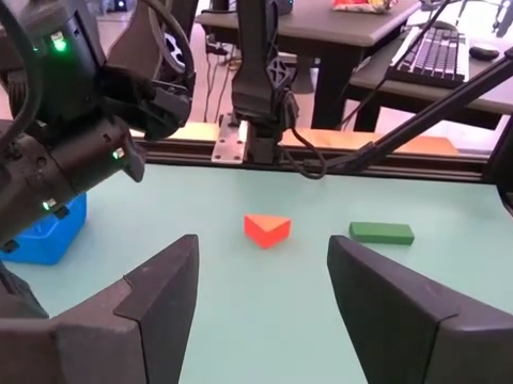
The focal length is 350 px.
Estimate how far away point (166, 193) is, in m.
0.519
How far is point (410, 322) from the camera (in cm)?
6.5
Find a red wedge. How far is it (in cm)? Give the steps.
Pixel: (267, 228)
Endpoints: (244, 229), (288, 233)
Size in pixels = √((288 − 244)² + (233 − 229)²) = 44 px
True size ≈ 5.7 cm
Distance = focal length × true size ÷ size in pixels = 350 × 5.7 ÷ 44 = 45.3 cm
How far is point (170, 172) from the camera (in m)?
0.561
